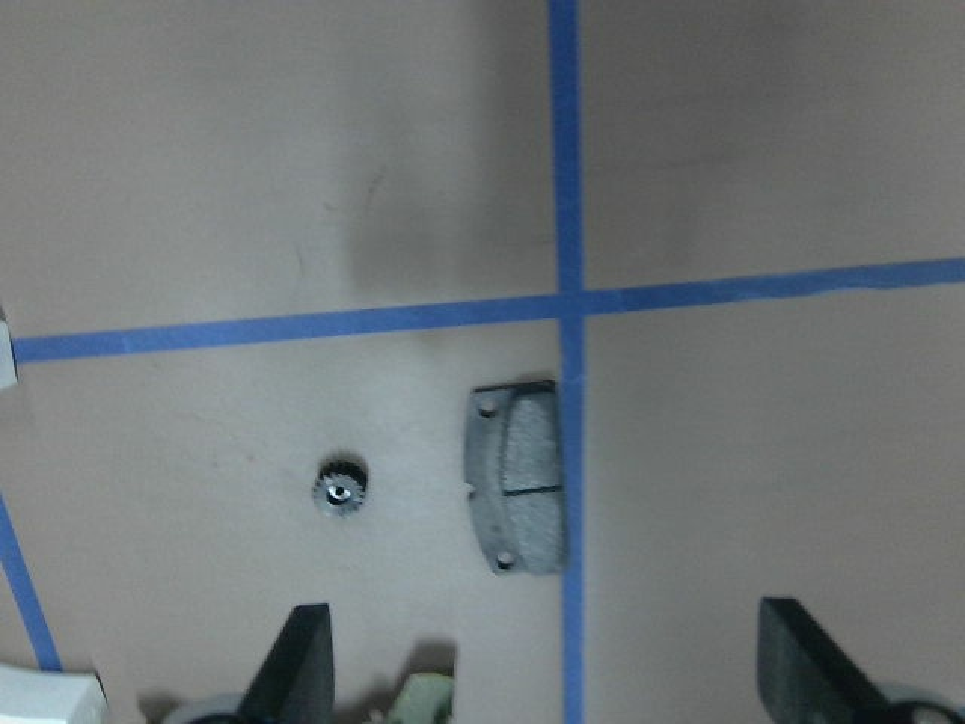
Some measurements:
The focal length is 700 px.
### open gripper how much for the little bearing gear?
22 mm

